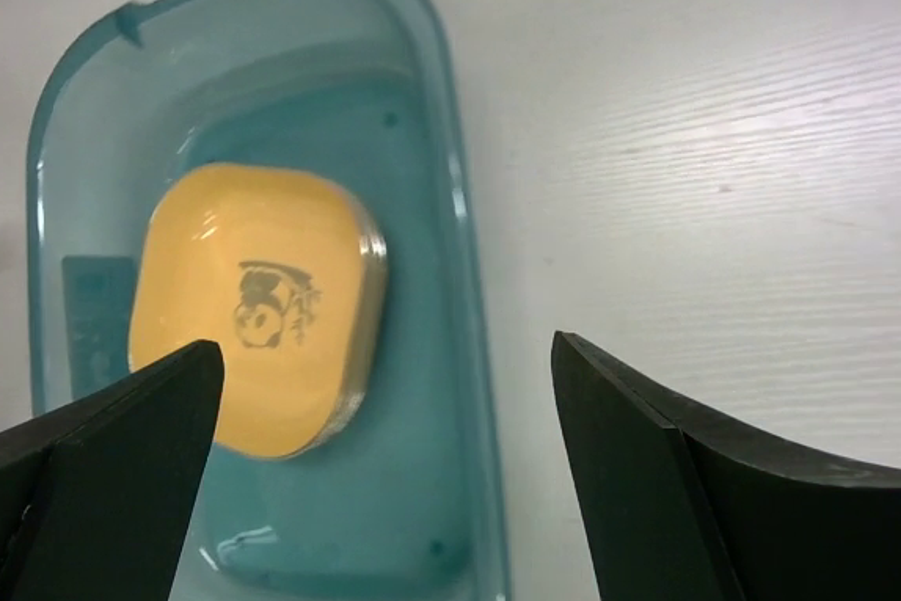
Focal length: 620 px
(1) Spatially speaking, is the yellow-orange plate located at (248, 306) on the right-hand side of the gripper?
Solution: Nope
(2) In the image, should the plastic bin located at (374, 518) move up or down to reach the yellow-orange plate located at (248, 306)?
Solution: Up
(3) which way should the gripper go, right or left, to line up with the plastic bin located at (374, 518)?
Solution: Left
